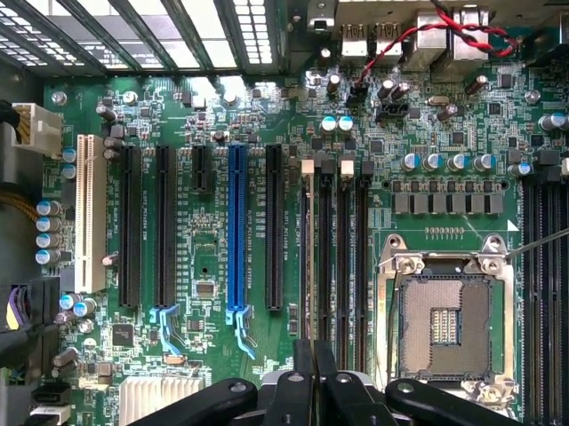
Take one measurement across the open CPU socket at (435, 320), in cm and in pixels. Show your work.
Real size ≈ 7.5 cm
Edge pixels: (378, 320), (512, 321)
Size in the image = √((512 − 378)² + (321 − 320)²) = 134 px
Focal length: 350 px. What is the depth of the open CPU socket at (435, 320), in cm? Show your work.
Distance = focal length × real size ÷ size in the image = 350 × 7.5 ÷ 134 = 19.6 cm
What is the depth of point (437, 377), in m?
0.19
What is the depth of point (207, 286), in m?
0.20
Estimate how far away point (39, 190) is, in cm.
20.3
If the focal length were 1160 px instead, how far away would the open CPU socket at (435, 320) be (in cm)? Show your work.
Distance = focal length × real size ÷ size in the image = 1160 × 7.5 ÷ 134 = 64.9 cm
